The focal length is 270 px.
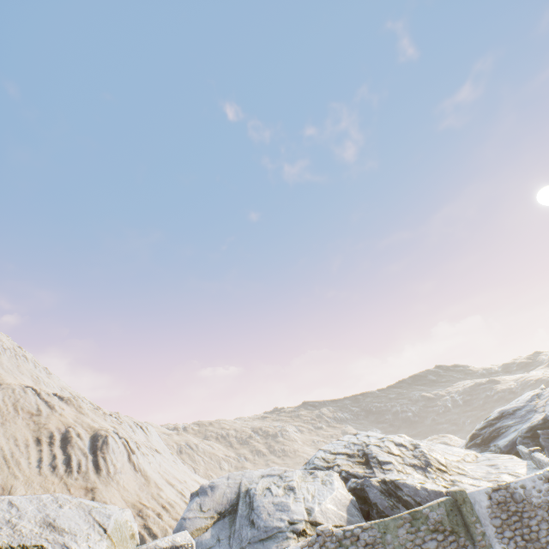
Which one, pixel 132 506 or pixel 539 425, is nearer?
pixel 539 425

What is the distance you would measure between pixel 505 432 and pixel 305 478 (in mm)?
23434

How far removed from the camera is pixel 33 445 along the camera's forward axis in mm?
30422

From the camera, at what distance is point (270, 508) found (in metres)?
13.7

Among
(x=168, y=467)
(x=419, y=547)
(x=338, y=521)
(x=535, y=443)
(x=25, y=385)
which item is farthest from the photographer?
(x=25, y=385)

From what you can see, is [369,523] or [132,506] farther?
[132,506]

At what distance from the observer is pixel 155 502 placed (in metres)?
28.8

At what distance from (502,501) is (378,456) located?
29.2ft

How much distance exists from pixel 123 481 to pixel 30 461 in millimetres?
9281

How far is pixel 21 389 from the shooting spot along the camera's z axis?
39.8 m

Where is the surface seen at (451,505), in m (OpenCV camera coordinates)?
(7.82, 10.20, 12.12)

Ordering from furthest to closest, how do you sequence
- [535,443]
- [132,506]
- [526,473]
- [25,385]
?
1. [25,385]
2. [132,506]
3. [535,443]
4. [526,473]

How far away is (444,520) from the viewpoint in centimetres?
1182

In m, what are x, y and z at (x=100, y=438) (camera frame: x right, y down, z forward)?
(-21.57, 20.40, 34.09)

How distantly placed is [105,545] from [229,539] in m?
5.44

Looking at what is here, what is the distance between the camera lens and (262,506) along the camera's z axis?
13.8 metres

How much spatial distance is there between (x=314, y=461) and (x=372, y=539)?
10.3m

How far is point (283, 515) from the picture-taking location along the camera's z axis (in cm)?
1310

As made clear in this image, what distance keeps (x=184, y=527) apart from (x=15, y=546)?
295 inches

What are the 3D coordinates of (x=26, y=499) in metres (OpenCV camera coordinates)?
(-9.87, 8.95, 10.91)

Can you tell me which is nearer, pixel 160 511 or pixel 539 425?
pixel 539 425

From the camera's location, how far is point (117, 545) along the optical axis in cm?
1109

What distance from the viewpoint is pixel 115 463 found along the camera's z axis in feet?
104
